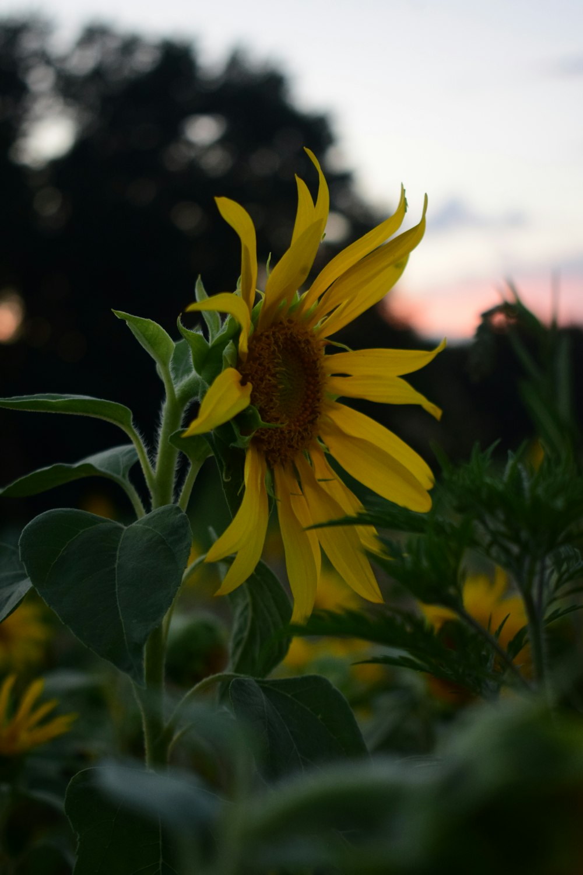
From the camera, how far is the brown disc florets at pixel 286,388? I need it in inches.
18.8 in
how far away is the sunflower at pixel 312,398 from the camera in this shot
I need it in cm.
50.3 cm
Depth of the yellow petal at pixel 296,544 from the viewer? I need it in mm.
468 mm
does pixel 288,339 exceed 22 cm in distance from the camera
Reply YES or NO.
YES
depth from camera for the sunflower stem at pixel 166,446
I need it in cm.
46.0 cm
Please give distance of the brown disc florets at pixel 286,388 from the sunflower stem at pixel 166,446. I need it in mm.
51 mm
